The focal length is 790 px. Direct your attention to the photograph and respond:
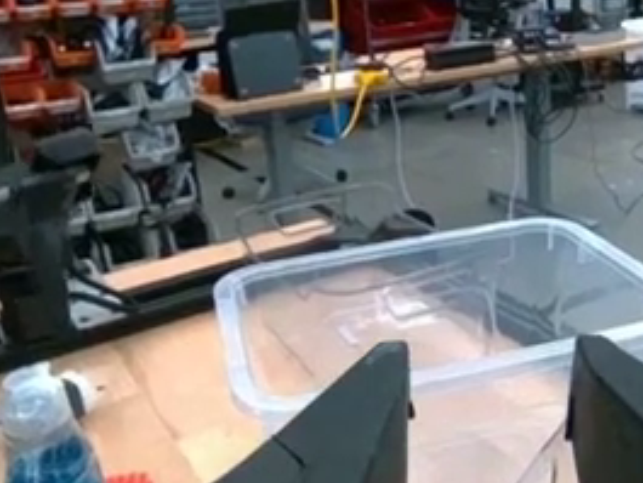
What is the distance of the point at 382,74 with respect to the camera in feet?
8.59

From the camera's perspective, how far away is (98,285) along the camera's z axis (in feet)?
2.76

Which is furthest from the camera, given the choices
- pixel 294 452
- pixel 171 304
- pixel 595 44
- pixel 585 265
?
pixel 595 44

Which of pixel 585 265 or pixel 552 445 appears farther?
pixel 585 265

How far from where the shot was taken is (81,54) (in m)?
2.27

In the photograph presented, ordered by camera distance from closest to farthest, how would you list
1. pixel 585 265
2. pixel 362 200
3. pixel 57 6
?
pixel 585 265 → pixel 57 6 → pixel 362 200

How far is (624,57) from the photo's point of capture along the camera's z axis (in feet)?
10.65

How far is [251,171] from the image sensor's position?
400.0 cm

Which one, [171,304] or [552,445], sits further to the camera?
[171,304]

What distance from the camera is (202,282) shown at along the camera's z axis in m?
0.87

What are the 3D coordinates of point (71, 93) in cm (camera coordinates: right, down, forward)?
(-70.4, -42.2, 230.9)

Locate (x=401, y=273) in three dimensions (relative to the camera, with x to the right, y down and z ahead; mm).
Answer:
(58, 22, 549)

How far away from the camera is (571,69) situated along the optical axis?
3176mm

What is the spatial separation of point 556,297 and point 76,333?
0.47m

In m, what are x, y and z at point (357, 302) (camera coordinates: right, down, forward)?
(0.027, 0.042, 0.550)

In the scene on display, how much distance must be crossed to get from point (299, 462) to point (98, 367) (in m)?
0.71

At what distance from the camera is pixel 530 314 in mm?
572

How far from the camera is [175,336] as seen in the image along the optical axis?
2.611 ft

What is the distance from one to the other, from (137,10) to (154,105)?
269 millimetres

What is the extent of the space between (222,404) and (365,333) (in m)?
0.17

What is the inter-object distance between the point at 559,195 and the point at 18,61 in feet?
7.87

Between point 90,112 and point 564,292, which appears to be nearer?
point 564,292

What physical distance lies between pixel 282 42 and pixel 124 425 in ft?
6.47
